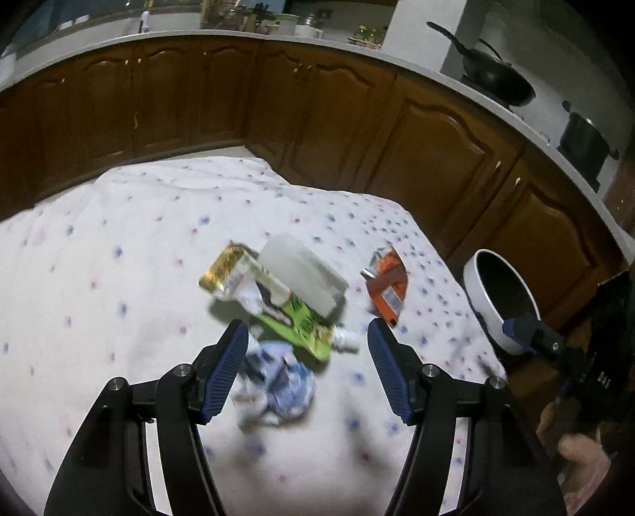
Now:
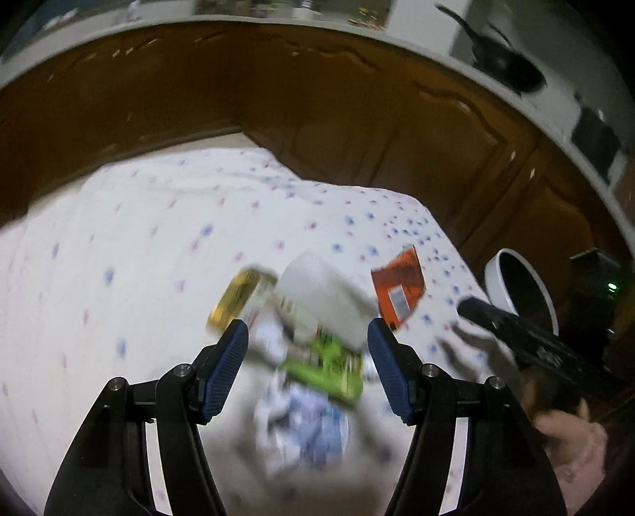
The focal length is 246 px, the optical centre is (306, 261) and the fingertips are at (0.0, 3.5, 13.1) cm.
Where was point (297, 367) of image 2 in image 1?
[270, 322]
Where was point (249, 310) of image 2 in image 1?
[234, 275]
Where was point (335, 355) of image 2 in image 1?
[305, 320]
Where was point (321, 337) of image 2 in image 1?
[292, 302]
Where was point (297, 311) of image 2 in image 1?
[273, 280]
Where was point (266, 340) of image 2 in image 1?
[246, 298]
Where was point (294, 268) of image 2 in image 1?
[274, 244]
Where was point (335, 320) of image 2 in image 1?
[305, 289]
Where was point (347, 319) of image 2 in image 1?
[317, 290]
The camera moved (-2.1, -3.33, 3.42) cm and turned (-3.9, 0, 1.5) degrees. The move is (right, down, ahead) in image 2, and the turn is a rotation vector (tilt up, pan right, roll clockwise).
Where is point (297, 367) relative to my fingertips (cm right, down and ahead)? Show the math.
In image 1: (270, 322)
Lens distortion: small
Corrected for the turn = (270, 322) rotated by (3.9, 0, -1.5) degrees = (272, 305)
Shift in y = 305 - 367 = -62 px
Pixels from centre = 305 - 261 = 44 px
Depth = (focal length × move down - pixels from centre × move ahead) / shift = (246 × (-3.33) - 44 × 3.42) / (-62) = (-819.18 - 150.48) / (-62) = -969.66 / (-62) = 15.6 cm
Right of the camera ≈ -0.6 cm
Down from the camera ≈ 7.2 cm
Offset = (right, down, depth) - fingertips = (-0.6, 7.2, 15.6) - (0.0, 3.5, 13.1) = (-0.6, 3.7, 2.5) cm
Would closing now pinch that exact spot? no
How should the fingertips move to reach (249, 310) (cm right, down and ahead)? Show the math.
In image 1: (234, 275)
Lens distortion: small
Corrected for the turn = (234, 275) rotated by (3.9, 0, -1.5) degrees = (234, 260)
Shift in y = 260 - 310 = -50 px
Pixels from centre = 260 - 261 = -1 px
Depth = (focal length × move down - pixels from centre × move ahead) / shift = (246 × (-3.33) - (-1) × 3.42) / (-50) = (-819.18 - (-3.42)) / (-50) = -815.76 / (-50) = 16.3 cm
Right of the camera = (x - centre x) × depth / focal length = (249 - 306) × 16.3 / 246 = -3.8 cm
Down from the camera = (y - centre y) × depth / focal length = (310 - 261) × 16.3 / 246 = 3.2 cm
Offset = (right, down, depth) - fingertips = (-3.8, 3.2, 16.3) - (0.0, 3.5, 13.1) = (-3.8, -0.3, 3.2) cm
Would closing now pinch that exact spot? no
